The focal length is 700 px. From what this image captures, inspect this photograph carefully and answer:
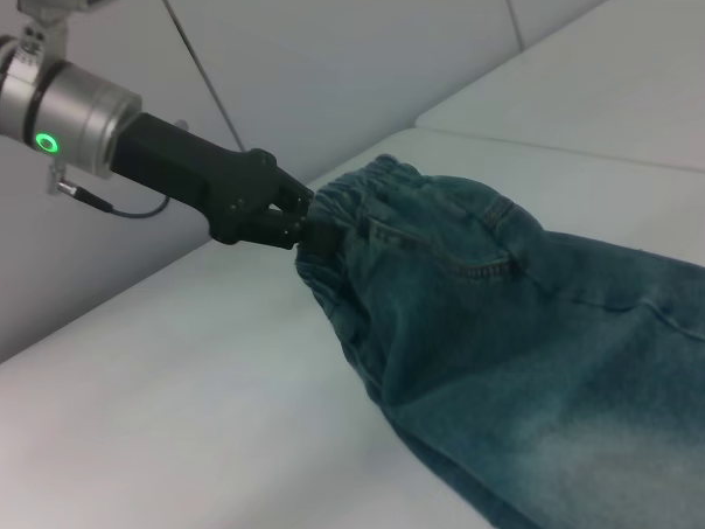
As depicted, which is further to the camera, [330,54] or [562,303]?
[330,54]

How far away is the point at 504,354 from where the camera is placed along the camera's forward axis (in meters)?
0.414

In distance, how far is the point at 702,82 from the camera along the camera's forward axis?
63.5cm

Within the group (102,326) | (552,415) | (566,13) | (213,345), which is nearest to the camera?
(552,415)

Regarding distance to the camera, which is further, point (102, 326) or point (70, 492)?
point (102, 326)

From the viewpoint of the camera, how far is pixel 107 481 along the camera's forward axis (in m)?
0.486

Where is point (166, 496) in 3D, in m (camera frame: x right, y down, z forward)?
(-0.116, 0.145, 0.444)

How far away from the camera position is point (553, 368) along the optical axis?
0.388 meters

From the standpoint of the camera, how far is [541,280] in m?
0.442

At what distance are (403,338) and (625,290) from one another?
133 mm

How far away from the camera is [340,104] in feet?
2.746

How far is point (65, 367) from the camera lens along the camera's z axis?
2.241 ft

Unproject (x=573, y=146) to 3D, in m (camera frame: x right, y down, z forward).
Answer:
(0.198, -0.106, 0.634)

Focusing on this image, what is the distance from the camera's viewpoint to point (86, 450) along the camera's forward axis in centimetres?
53.4

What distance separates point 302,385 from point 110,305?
0.374 meters

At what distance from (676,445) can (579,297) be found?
0.413ft

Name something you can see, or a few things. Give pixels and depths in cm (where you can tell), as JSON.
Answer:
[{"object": "waist", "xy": [365, 193]}, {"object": "raised white ledge", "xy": [564, 94], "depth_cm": 75.2}]

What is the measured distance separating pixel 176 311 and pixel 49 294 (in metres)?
0.181
